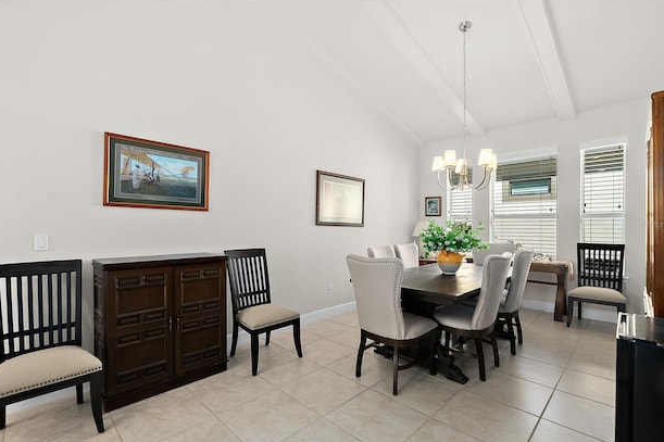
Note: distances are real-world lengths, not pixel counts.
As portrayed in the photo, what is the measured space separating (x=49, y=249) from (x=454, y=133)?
219 inches

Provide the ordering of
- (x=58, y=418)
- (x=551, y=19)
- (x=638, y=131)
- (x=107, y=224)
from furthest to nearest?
(x=638, y=131), (x=551, y=19), (x=107, y=224), (x=58, y=418)

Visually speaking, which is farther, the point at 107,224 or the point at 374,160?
the point at 374,160

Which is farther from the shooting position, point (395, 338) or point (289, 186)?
point (289, 186)

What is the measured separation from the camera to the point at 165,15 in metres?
2.88

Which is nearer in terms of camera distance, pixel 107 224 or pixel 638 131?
pixel 107 224

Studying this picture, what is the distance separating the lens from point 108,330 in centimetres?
220

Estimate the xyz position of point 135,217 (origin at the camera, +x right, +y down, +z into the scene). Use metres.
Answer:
(-1.70, -0.03, 2.71)

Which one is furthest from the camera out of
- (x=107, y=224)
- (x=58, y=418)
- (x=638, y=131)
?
(x=638, y=131)

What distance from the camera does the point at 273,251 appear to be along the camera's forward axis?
3717mm

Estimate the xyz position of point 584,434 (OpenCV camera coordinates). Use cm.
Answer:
(156, 133, 192)

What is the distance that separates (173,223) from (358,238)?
2.70m

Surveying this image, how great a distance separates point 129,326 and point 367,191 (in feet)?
11.9

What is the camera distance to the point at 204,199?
311 centimetres

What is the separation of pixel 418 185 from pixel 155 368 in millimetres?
5158

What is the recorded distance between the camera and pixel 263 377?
8.81 ft

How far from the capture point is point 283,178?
381 centimetres

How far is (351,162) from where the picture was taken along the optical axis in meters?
4.71

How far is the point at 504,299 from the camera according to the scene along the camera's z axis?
326cm

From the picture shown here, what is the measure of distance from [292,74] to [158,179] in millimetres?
2119

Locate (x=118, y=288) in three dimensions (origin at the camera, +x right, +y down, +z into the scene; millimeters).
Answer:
(-1521, 482, 2240)

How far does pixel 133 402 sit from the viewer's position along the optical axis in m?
2.29

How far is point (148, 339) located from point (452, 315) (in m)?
2.48
